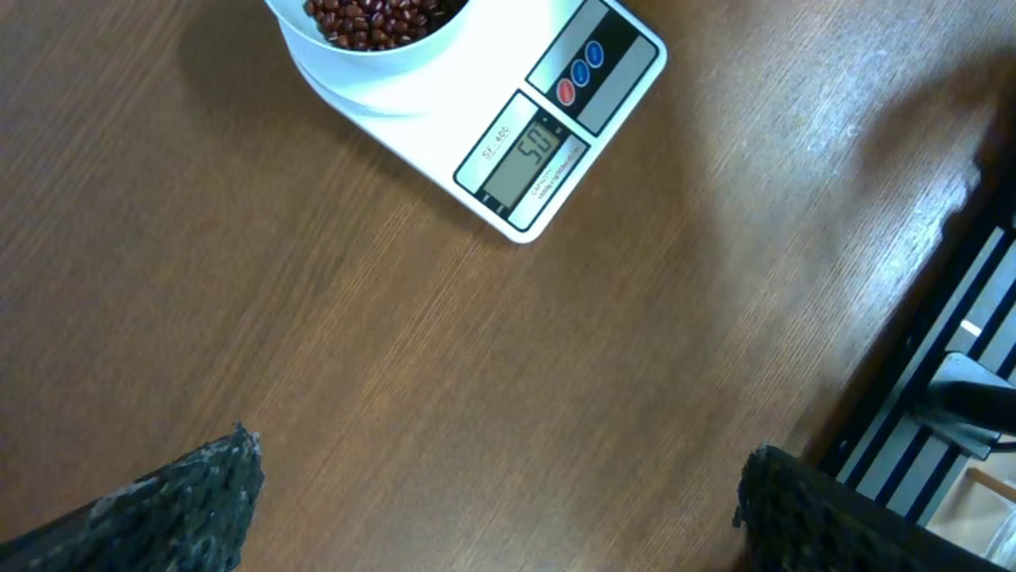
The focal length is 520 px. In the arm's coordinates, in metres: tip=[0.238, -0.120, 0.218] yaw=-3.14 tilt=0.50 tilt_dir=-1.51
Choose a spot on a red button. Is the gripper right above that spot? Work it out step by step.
Red button: at (565, 88)
Going straight down, the gripper lands at: (519, 358)
Error right in the picture ≈ 0.026 m
Error up in the picture ≈ 0.164 m
Picture right, in the arm's axes = (cos(yaw), sin(yaw)) = (cos(-3.14), sin(-3.14)) = (-1.000, -0.002)
Picture up, in the arm's axes = (-sin(yaw), cos(yaw)) = (0.002, -1.000)
Move = error right · picture right + error up · picture up = 0.026 · (-1.000, -0.002) + 0.164 · (0.002, -1.000) = (-0.026, -0.164) m
Target = tip + move = (0.238, -0.120) + (-0.026, -0.164) = (0.212, -0.284) m
Length of the move = √((-0.026)² + (-0.164)²) = 0.166 m
Lined up (within 0.02 m)? 0.166 ≥ 0.02, so no
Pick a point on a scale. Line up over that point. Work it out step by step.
Scale: at (502, 113)
Going straight down, the gripper lands at: (519, 358)
Error right in the picture ≈ -0.012 m
Error up in the picture ≈ 0.147 m
Picture right, in the arm's axes = (cos(yaw), sin(yaw)) = (cos(-3.14), sin(-3.14)) = (-1.000, -0.002)
Picture up, in the arm's axes = (-sin(yaw), cos(yaw)) = (0.002, -1.000)
Move = error right · picture right + error up · picture up = -0.012 · (-1.000, -0.002) + 0.147 · (0.002, -1.000) = (0.012, -0.147) m
Target = tip + move = (0.238, -0.120) + (0.012, -0.147) = (0.250, -0.267) m
Length of the move = √(0.012² + (-0.147)²) = 0.147 m
Lined up already (within 0.02 m)? 0.147 ≥ 0.02, so no
